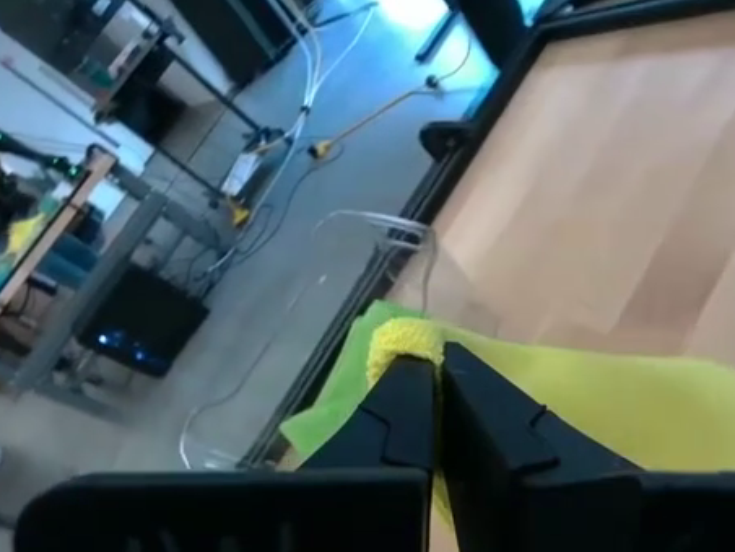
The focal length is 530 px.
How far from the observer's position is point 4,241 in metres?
2.934

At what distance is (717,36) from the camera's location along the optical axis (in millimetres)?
442

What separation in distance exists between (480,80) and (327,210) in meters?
0.988

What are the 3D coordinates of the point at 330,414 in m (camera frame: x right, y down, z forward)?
(-0.032, 0.120, 0.457)

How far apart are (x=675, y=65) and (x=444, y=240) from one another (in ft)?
0.847

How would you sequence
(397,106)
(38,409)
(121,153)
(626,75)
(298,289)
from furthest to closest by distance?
1. (38,409)
2. (121,153)
3. (397,106)
4. (298,289)
5. (626,75)

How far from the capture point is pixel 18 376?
9.218 feet

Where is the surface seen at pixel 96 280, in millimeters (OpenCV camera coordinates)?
(-1428, 27, 2807)

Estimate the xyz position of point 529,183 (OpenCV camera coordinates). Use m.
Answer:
(0.156, -0.089, 0.502)

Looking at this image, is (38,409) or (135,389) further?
(38,409)

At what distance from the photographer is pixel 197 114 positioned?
3.914 m

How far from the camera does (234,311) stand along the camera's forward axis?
9.303 ft

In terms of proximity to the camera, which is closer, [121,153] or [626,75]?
[626,75]

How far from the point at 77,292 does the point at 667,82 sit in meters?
3.041

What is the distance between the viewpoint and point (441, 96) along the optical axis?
8.651 feet

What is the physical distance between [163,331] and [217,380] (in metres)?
0.535

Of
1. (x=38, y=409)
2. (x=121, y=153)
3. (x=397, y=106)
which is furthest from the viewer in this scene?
(x=38, y=409)

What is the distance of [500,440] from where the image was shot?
6.7 cm

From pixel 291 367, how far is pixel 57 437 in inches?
88.71

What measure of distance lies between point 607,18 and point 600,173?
201 mm

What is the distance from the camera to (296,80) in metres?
4.086

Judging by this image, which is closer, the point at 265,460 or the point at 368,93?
the point at 265,460

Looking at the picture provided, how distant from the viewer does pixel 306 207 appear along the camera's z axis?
2.950 meters
